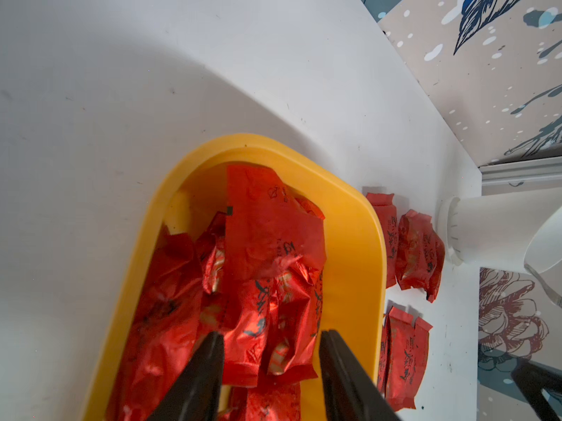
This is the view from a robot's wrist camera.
Which is more close to camera, point (x=44, y=296) or point (x=293, y=387)? -> point (x=44, y=296)
How far from the camera would you say point (x=89, y=86) is (millimetres)? -> 118
Is point (x=12, y=201) or point (x=376, y=263) the nearer one? -> point (x=12, y=201)
